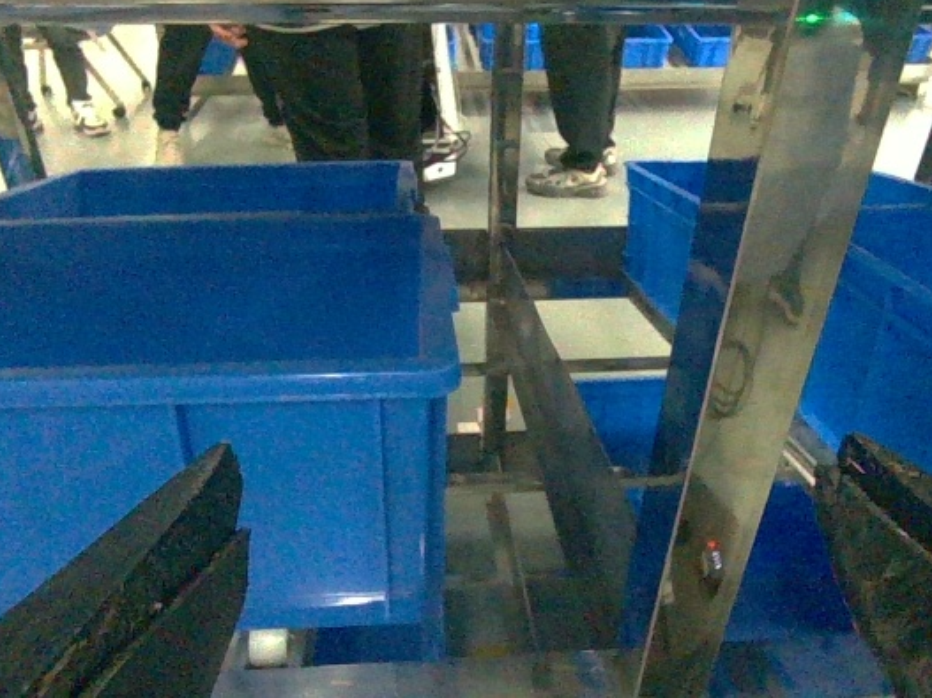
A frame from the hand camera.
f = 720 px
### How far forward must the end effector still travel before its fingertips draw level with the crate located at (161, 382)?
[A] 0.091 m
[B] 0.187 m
B

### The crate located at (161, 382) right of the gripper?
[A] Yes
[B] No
B

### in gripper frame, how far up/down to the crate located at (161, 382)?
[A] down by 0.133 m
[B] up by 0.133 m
A

